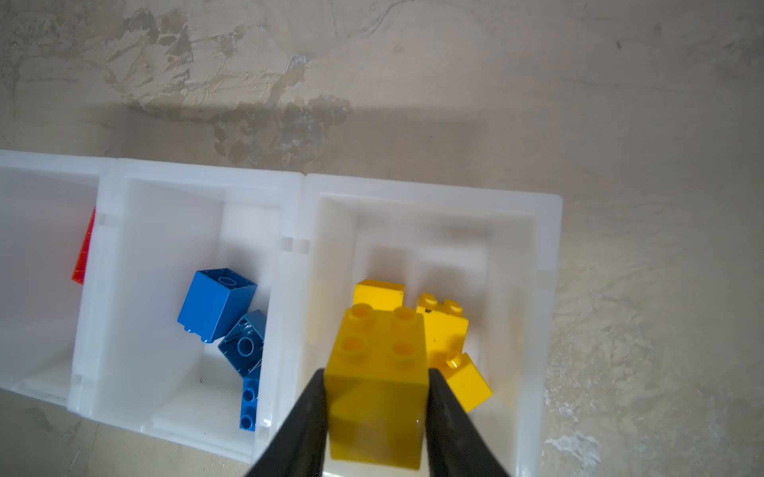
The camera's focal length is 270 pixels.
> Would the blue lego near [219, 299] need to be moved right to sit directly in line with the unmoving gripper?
yes
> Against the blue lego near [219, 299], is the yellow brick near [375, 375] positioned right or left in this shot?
right
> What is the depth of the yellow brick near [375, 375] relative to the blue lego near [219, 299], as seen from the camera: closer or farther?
closer
